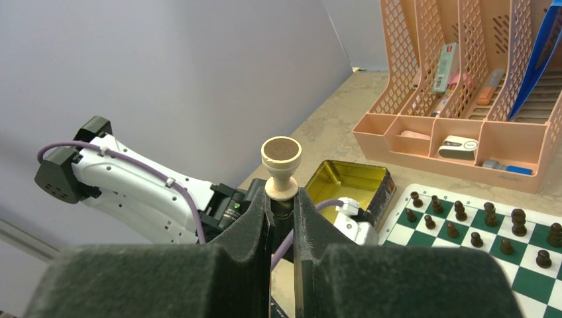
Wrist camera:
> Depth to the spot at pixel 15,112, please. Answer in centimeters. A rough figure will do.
58 cm.
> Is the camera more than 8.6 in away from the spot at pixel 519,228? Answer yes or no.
Yes.
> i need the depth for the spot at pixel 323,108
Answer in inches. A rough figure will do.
37 in.
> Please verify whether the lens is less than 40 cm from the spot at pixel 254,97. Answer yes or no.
No.
